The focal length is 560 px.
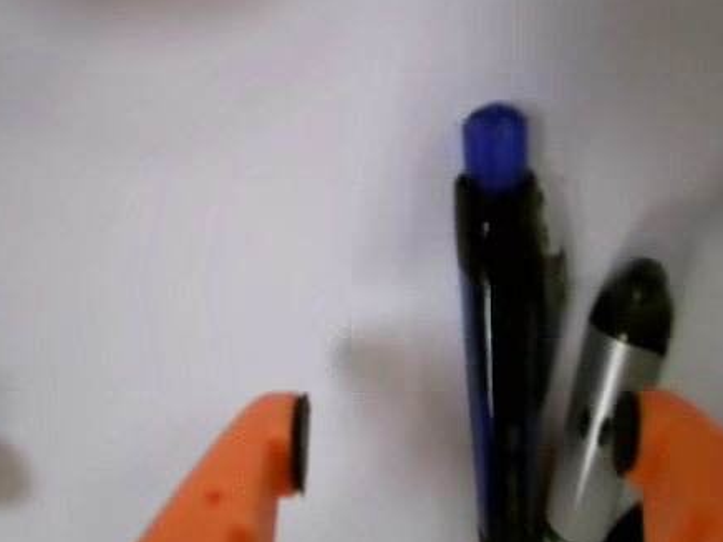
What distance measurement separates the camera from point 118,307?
77mm

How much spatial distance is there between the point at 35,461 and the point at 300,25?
0.08 meters

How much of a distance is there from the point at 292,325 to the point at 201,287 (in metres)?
0.01

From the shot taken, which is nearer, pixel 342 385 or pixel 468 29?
pixel 468 29

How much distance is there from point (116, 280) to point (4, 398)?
0.03 m

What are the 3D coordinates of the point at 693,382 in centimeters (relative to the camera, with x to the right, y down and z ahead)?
(6.0, 2.0, 10.1)

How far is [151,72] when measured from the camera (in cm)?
6.2

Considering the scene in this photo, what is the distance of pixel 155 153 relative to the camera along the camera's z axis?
0.07 m

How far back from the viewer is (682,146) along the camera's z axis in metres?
0.07

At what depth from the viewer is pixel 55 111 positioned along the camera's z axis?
2.47 inches

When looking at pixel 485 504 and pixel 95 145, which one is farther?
pixel 485 504

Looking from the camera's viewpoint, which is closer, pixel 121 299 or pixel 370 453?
pixel 121 299

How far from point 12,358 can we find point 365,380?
0.165ft

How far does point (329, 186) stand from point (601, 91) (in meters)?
0.04

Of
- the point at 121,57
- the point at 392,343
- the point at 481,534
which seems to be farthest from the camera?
the point at 481,534

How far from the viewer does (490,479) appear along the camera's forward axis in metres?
0.10

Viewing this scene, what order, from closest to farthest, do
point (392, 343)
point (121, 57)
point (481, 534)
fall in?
point (121, 57) < point (392, 343) < point (481, 534)

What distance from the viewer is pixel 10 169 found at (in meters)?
0.07

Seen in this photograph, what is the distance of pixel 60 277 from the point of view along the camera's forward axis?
73 millimetres

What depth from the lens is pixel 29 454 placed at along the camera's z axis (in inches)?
3.48

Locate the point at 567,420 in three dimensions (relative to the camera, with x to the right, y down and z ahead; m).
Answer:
(0.035, 0.025, 0.096)

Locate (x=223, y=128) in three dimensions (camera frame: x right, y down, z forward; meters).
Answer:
(-0.016, -0.017, 0.066)

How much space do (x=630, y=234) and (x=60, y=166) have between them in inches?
2.99
